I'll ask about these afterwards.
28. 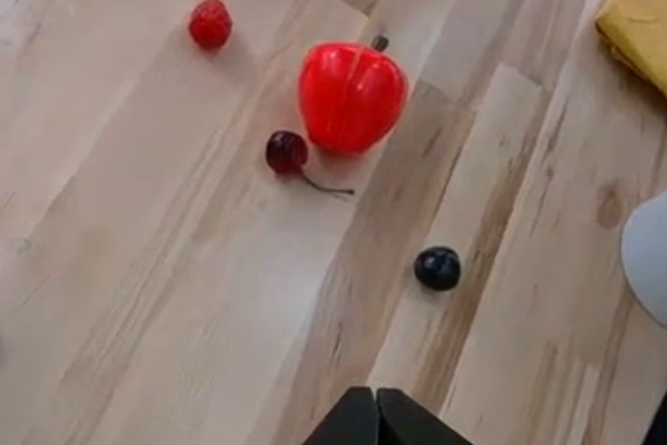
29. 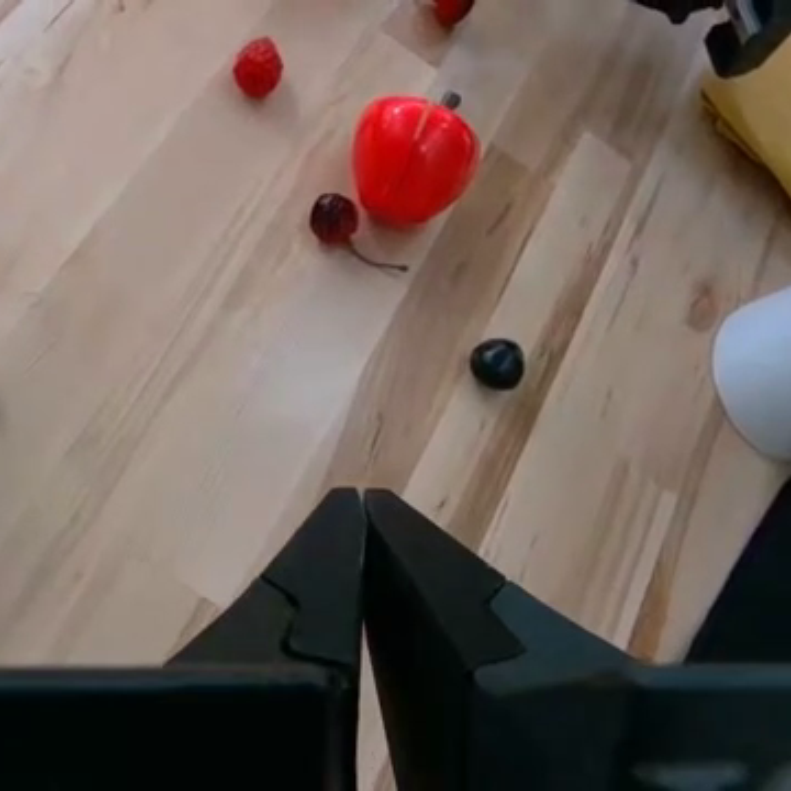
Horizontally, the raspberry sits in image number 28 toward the left.
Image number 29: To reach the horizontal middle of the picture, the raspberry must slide right.
